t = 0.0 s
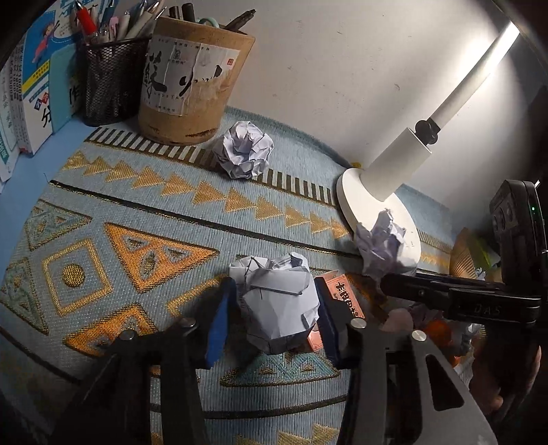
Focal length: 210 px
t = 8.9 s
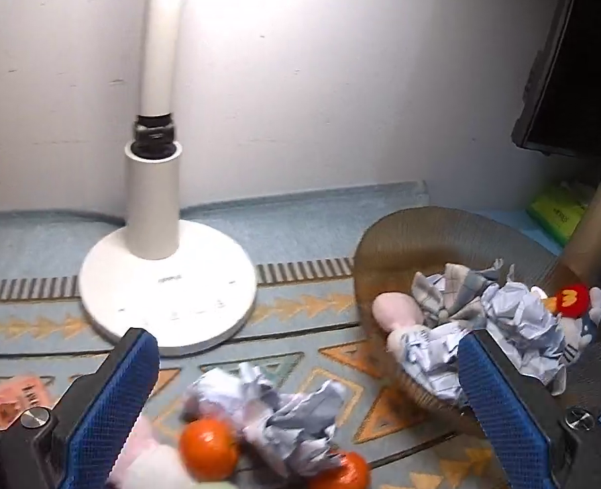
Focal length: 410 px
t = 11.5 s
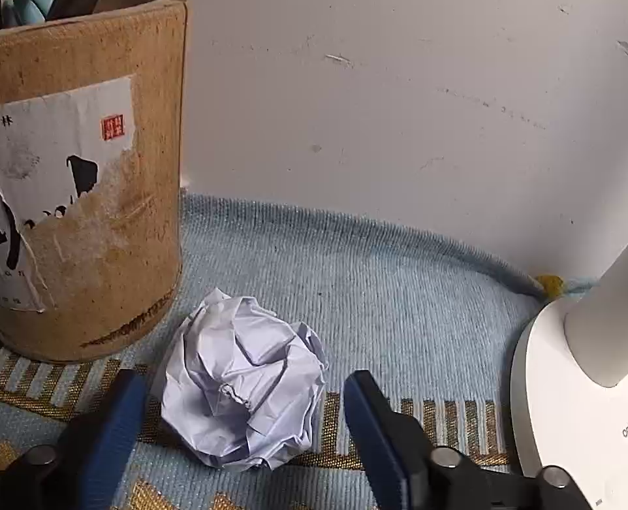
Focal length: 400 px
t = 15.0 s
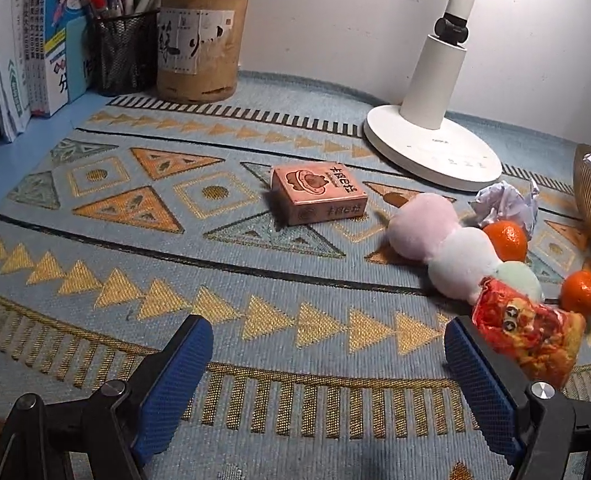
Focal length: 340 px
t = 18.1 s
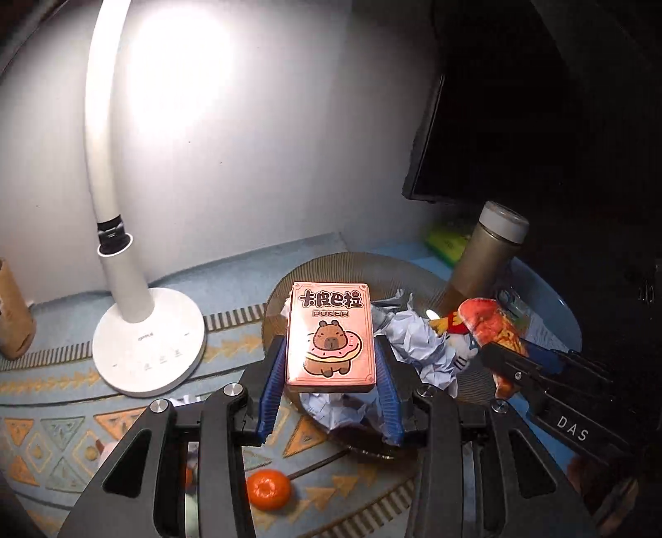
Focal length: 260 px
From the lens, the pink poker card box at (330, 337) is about 4.5 in away.
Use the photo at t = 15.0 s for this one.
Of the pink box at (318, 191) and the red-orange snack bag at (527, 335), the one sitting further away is the pink box.
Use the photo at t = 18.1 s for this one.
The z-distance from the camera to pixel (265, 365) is 3.7 in.
